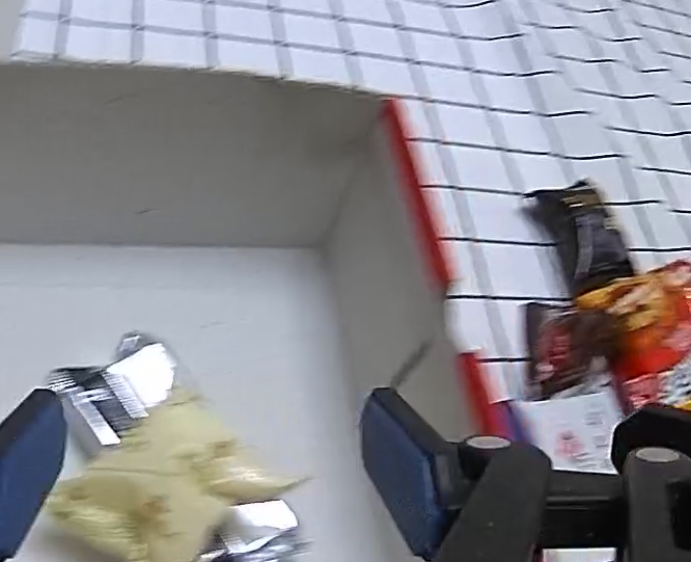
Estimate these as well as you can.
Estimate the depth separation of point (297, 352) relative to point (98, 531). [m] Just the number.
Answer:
0.119
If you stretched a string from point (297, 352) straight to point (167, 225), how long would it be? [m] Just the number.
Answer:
0.085
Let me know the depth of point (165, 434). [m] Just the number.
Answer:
0.250
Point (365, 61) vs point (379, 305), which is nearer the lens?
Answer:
point (379, 305)
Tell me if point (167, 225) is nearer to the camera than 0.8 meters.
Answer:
yes
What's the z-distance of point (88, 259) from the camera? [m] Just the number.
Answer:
0.351
